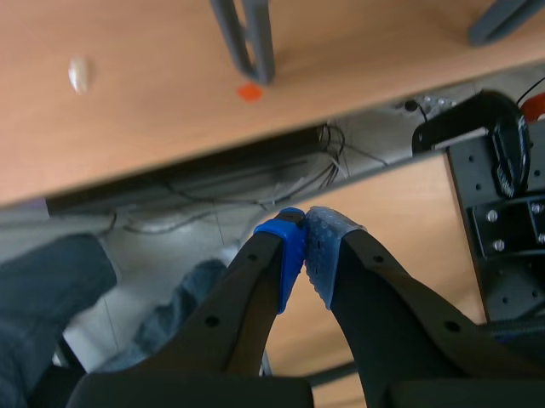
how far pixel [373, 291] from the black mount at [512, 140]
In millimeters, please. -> ~326 mm
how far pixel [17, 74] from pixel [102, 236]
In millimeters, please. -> ~863 mm
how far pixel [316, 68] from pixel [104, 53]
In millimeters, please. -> ~244 mm
